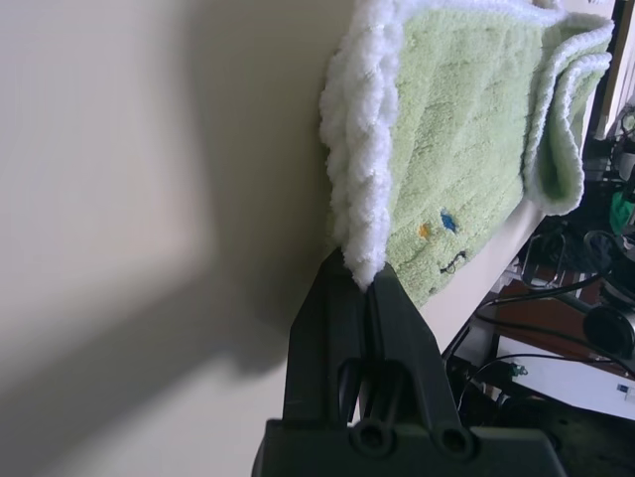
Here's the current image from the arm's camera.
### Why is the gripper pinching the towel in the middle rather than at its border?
It is actually pinching the towel at its border, not in the middle.

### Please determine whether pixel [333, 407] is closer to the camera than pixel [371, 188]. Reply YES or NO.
YES.

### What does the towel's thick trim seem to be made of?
Soft, fuzzy yarn

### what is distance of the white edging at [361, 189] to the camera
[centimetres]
9.9

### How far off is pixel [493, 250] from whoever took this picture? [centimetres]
29.7

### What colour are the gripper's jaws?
The gripper's jaws are black.

